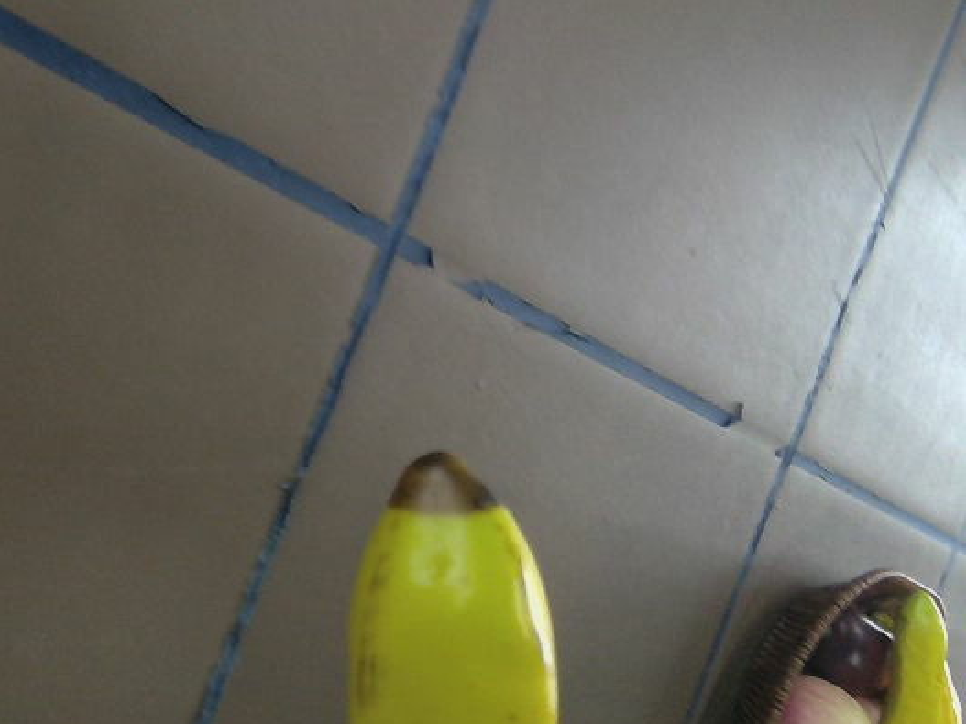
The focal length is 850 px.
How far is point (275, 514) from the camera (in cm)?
35.4
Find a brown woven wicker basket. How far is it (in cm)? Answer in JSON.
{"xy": [878, 591], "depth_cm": 63.2}
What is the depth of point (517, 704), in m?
0.130
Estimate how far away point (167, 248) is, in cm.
30.3
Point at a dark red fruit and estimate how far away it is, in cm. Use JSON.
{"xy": [849, 658], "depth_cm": 61.1}
